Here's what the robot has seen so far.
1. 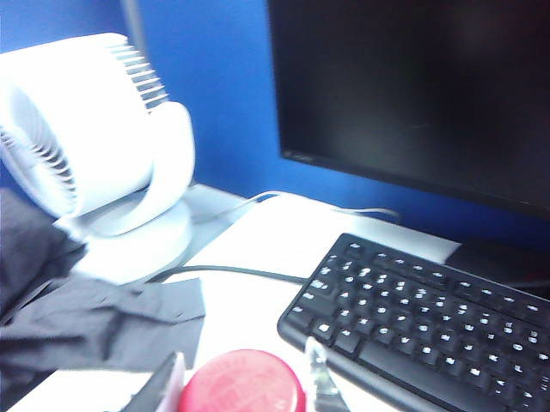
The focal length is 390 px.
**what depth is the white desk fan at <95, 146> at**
0.412 m.

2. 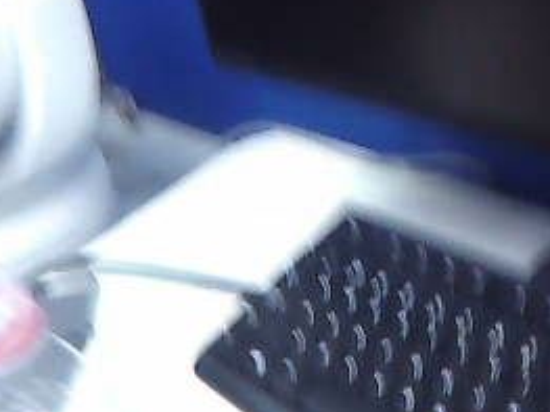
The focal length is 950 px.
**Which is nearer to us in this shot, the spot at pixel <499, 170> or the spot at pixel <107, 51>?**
The spot at pixel <499, 170>.

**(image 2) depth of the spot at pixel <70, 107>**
0.684 m.

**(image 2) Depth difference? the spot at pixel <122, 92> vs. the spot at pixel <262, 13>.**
0.425 m.

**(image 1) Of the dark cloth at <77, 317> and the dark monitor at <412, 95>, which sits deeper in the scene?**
The dark cloth.

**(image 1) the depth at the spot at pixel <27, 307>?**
0.374 m.

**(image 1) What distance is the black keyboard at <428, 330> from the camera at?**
0.350 m.

